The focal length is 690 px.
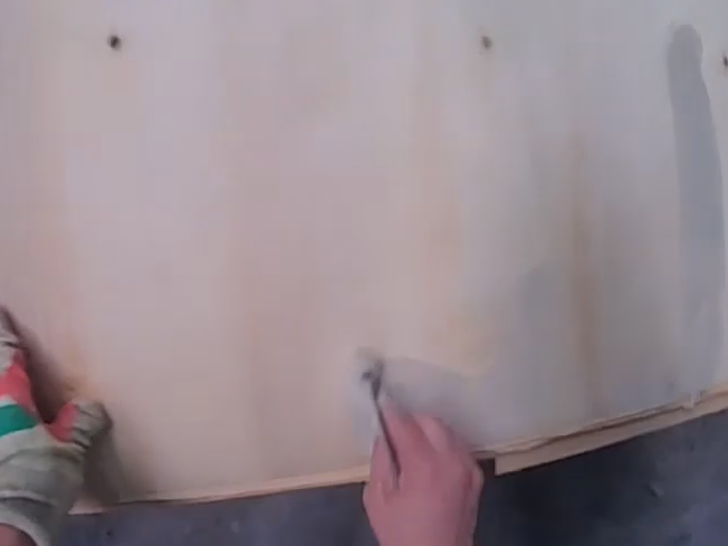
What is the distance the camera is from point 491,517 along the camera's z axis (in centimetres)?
123.2

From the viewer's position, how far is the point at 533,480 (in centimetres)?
125.6

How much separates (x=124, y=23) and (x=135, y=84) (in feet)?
0.171

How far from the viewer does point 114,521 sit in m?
1.041

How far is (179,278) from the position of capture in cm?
53.0

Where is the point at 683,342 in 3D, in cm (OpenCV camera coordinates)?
(34.1, 8.0, 67.8)

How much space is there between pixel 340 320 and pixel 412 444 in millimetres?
127

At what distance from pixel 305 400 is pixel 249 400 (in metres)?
0.047

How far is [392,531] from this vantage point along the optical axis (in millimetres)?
478

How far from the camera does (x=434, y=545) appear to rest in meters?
0.462

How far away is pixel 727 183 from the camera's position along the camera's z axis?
2.249 ft

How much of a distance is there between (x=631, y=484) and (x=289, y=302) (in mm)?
1112

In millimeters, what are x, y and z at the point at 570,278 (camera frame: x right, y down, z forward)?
(195, 7, 628)

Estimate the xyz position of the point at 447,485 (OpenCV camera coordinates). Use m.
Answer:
(0.059, 0.154, 0.477)

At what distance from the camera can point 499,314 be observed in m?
0.611

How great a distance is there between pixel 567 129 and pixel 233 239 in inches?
12.73

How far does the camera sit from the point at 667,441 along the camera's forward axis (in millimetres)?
1381
